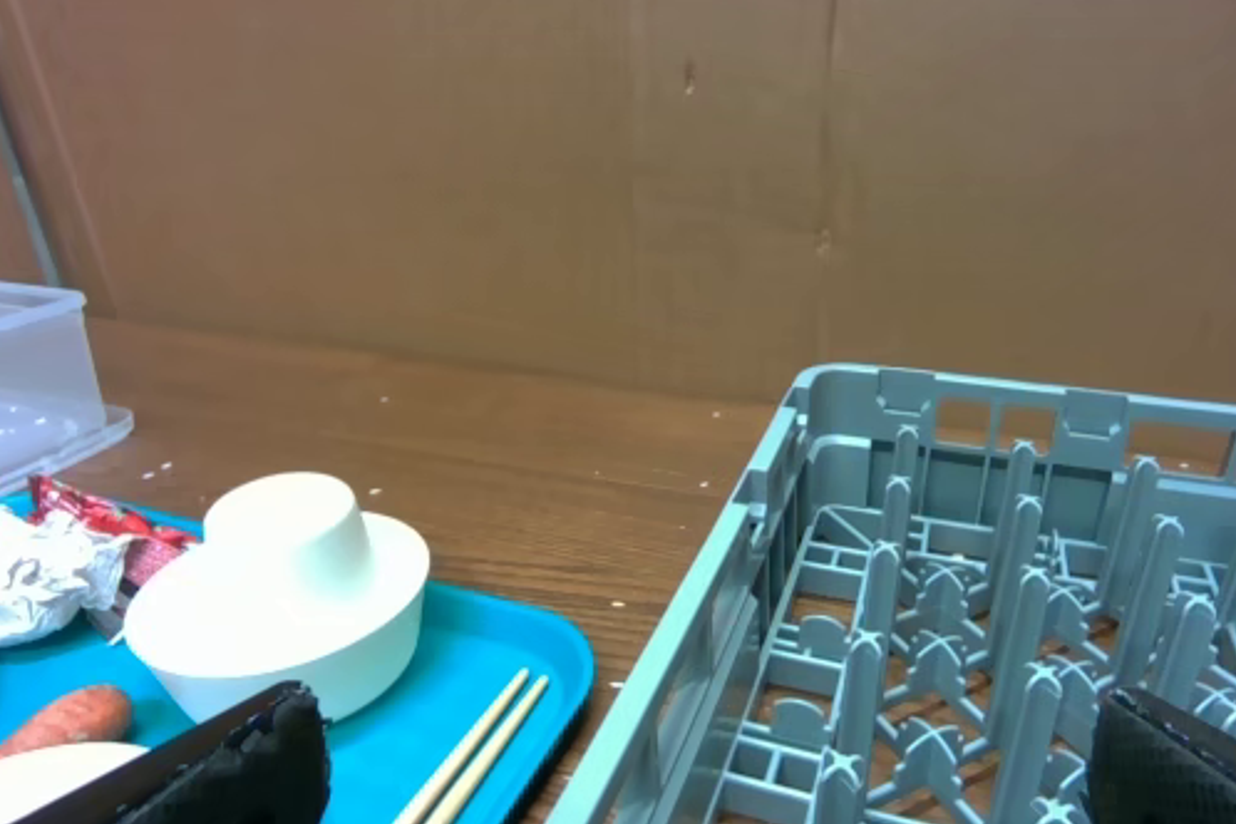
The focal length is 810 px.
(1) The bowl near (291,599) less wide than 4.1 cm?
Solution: no
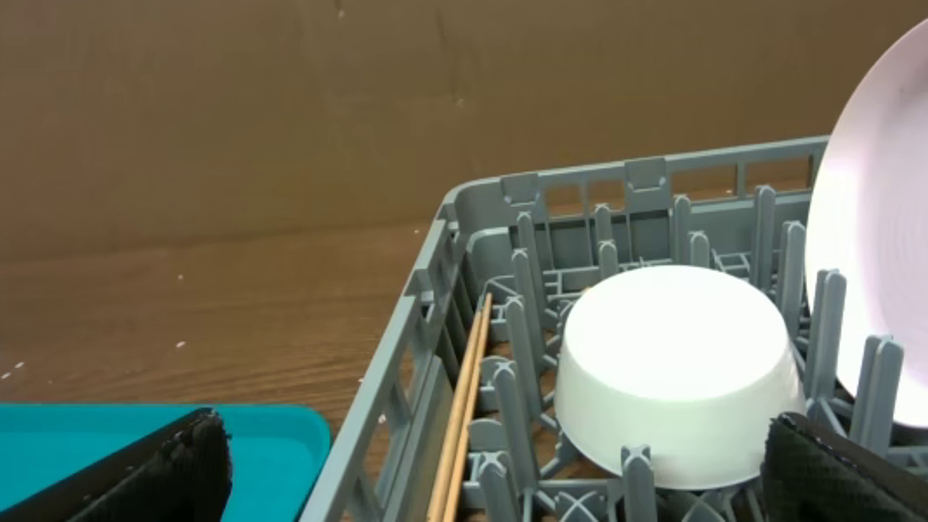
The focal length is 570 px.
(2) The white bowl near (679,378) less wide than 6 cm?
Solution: no
